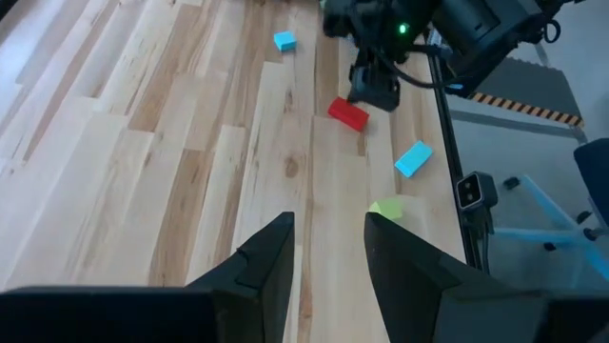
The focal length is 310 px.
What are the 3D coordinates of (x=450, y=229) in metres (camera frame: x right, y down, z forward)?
(0.206, 0.079, 0.440)

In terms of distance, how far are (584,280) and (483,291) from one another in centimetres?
189.9

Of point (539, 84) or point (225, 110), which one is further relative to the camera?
point (539, 84)

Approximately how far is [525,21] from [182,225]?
1.381 ft

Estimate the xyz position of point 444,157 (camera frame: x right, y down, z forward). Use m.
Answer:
(0.226, -0.027, 0.501)

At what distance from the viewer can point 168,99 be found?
0.46 metres

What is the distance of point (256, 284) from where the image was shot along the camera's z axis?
2.33 inches

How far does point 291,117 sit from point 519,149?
1.79 metres

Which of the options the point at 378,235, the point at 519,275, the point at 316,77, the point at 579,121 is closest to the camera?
the point at 378,235

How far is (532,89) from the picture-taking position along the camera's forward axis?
80.86 inches

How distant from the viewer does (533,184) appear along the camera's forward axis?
1551 mm

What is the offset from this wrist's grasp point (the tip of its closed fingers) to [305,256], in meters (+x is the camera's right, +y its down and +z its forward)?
(-0.011, 0.084, 0.276)

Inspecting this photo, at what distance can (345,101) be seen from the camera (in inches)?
19.77

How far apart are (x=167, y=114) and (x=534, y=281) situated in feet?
5.35

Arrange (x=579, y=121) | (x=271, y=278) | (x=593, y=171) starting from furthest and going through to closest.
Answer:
(x=579, y=121)
(x=593, y=171)
(x=271, y=278)

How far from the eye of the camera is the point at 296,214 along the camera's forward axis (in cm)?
41.0

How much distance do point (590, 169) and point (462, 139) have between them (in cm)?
71.1

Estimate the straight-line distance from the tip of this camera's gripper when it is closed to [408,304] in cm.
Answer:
4.0

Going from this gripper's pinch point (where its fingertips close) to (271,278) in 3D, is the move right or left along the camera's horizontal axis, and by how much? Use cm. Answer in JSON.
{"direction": "left", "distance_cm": 1.7}

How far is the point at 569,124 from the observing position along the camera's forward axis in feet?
6.45

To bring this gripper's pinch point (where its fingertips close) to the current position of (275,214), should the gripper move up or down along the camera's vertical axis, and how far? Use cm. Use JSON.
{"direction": "down", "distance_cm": 3.4}

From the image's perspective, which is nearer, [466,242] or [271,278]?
[271,278]

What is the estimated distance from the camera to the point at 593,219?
1427mm

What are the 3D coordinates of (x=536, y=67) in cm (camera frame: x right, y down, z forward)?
(164.5, -76.6, 218.2)

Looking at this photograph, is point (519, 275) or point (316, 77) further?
point (519, 275)

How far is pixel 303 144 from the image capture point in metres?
0.46

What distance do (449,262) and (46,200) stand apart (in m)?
0.45
